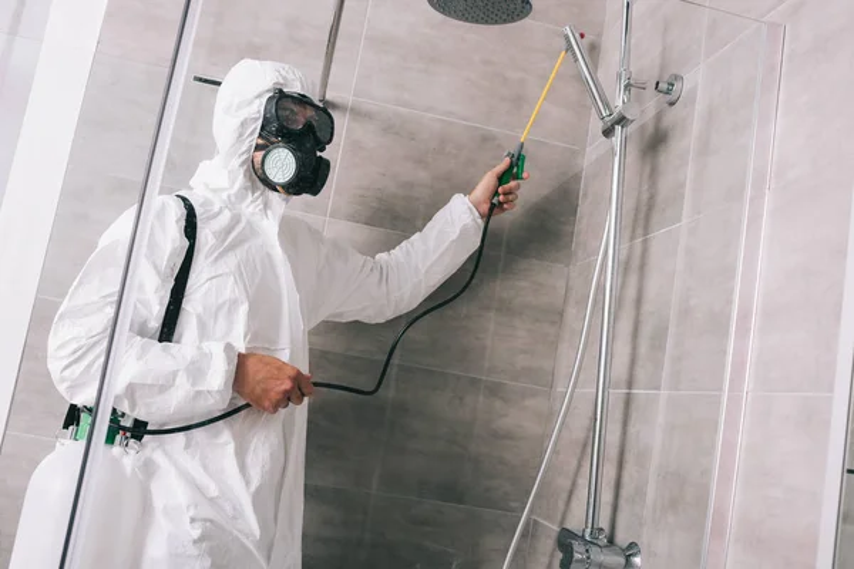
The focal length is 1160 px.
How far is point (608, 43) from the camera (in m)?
2.804
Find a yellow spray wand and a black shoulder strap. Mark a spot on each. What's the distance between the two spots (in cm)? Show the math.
Yellow spray wand: at (518, 152), depth ≈ 273.0 cm
Black shoulder strap: at (177, 290), depth ≈ 228.9 cm
Offset in the image plane ≈ 78.1 cm
Depth offset = 273.0 - 228.9 = 44.1 cm
Straight-line distance = √(offset in the image plane² + depth offset²) = √(78.1² + 44.1²) = 89.7 cm
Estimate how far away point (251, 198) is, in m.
2.471
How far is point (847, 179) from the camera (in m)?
2.079
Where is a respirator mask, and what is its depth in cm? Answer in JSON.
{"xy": [293, 144], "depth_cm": 247.4}
